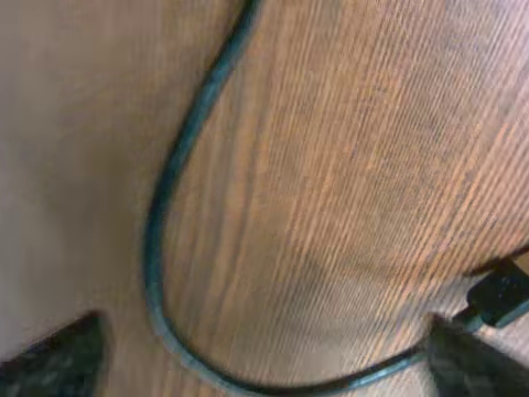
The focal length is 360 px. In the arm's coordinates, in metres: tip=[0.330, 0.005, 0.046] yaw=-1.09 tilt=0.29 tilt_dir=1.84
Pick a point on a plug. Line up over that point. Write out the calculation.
Plug: at (507, 292)
Spot straight below the gripper: (306, 233)
Gap right in the picture ≈ 0.074 m
Gap up in the picture ≈ -0.009 m
Picture right, in the arm's axes = (cos(yaw), sin(yaw)) = (cos(-1.09), sin(-1.09)) = (0.462, -0.887)
Picture up, in the arm's axes = (-sin(yaw), cos(yaw)) = (0.887, 0.462)
Move = gap right * picture right + gap up * picture up = 0.074 * (0.462, -0.887) + (-0.009) * (0.887, 0.462) = (0.026, -0.070) m
Goal = tip + move = (0.330, 0.005) + (0.026, -0.070) = (0.356, -0.065) m
Length of the move = sqrt(0.026^2 + (-0.070)^2) = 0.075 m
Lined up before the move (within 0.02 m)? 0.075 >= 0.02, so no
